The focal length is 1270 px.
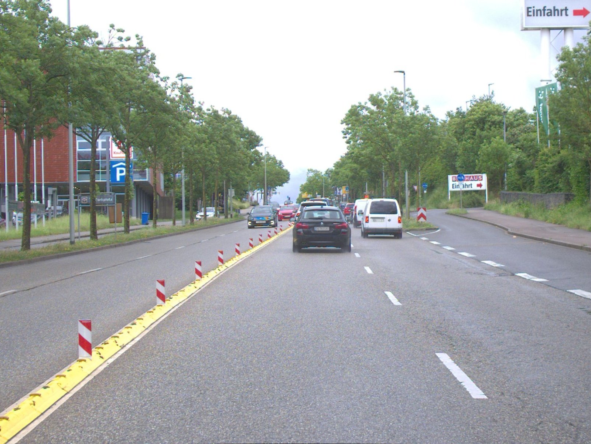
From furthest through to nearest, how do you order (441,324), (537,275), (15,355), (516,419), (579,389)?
(537,275)
(441,324)
(15,355)
(579,389)
(516,419)

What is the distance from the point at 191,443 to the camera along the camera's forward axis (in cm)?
804

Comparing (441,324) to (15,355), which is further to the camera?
(441,324)

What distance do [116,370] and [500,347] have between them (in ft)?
14.7

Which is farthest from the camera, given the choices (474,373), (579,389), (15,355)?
(15,355)

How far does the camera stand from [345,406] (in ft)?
31.5

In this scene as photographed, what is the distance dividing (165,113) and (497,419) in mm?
57100

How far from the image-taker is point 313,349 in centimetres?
1318

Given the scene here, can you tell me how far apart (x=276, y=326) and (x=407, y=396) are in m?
5.70

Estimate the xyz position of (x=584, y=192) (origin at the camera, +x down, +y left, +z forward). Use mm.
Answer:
(-1685, -16884, 73852)

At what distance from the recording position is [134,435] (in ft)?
27.5

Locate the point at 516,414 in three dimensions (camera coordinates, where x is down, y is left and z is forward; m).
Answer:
(1.41, -1.64, 9.38)

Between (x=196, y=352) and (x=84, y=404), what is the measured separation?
363 cm

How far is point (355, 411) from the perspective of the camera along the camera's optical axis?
9.37 metres

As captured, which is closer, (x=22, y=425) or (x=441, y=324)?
(x=22, y=425)

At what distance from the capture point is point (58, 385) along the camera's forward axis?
1079 centimetres

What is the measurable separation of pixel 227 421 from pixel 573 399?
9.59ft

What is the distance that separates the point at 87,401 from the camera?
31.6ft

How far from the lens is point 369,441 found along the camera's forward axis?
821 centimetres

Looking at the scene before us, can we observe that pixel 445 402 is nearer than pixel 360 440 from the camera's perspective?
No

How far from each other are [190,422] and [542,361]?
488cm

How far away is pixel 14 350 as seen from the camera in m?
13.4

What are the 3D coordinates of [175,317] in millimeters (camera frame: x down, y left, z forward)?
(1261, 1594, 16855)
